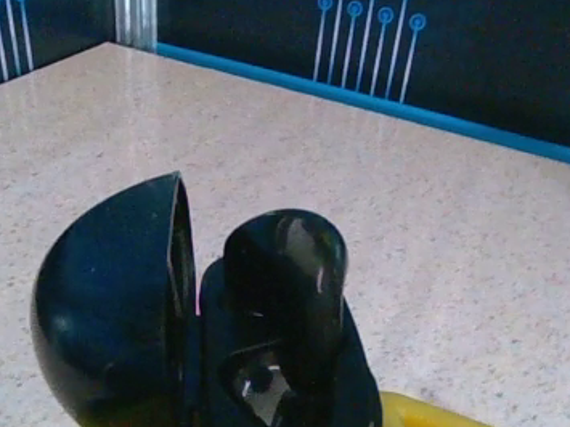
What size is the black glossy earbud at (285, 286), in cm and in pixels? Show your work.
Actual size ≈ 2.0 cm
Edges: (285, 211), (285, 374)
Size in the image = 374 - 211 = 163 px
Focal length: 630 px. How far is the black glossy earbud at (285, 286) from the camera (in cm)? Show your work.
Depth = focal length · actual size / size in the image = 630 · 2.0 / 163 = 7.7 cm
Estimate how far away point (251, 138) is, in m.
0.608
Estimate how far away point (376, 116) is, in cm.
68.0
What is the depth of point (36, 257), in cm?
42.5
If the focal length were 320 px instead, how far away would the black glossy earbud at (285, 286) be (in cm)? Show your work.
Depth = focal length · actual size / size in the image = 320 · 2.0 / 163 = 3.9 cm
